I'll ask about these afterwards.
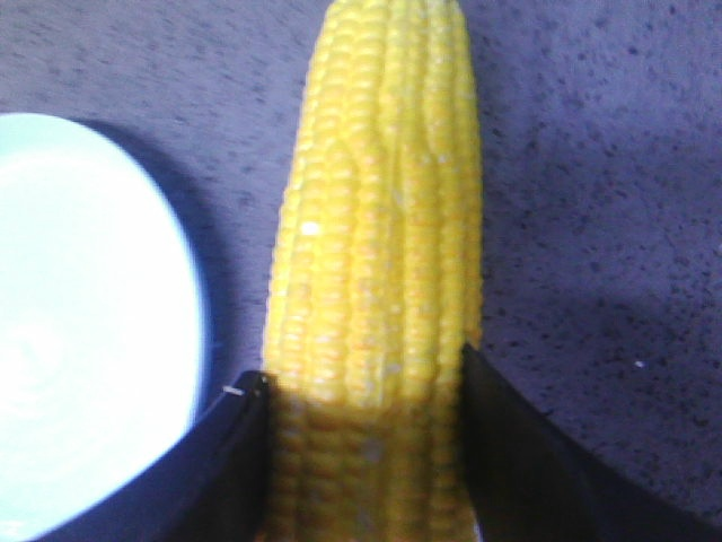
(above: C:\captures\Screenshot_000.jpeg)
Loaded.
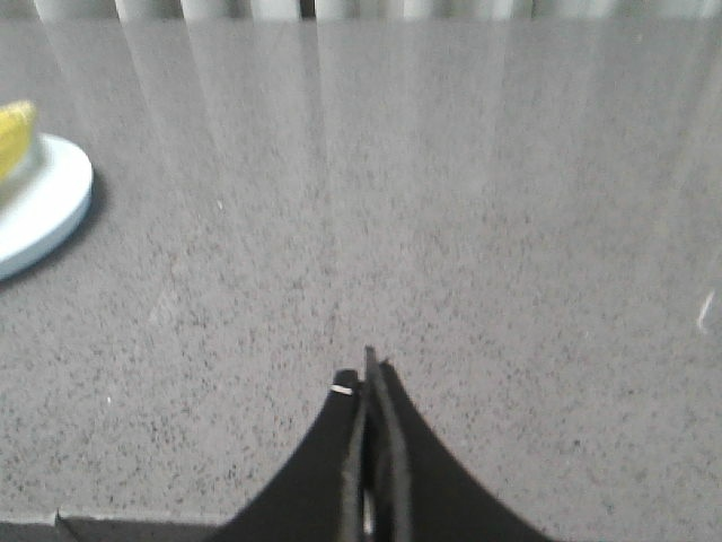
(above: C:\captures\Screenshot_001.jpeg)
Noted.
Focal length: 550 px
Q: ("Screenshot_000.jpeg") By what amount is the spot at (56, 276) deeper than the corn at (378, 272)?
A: About 12.4 cm
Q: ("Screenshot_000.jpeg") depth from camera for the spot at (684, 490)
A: About 16.0 cm
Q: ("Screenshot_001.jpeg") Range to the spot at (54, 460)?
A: About 25.8 cm
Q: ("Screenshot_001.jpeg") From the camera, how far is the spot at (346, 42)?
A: About 66.1 cm
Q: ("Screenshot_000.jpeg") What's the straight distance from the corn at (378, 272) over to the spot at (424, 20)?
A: About 5.9 cm
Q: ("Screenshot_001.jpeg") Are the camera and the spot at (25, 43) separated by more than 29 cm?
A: Yes
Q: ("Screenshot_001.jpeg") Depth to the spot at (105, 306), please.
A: About 33.2 cm
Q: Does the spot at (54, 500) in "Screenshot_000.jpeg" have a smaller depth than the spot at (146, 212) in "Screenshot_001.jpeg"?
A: Yes
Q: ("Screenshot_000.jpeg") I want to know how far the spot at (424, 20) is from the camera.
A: About 12.3 cm
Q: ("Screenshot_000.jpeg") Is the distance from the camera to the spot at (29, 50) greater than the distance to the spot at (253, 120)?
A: Yes
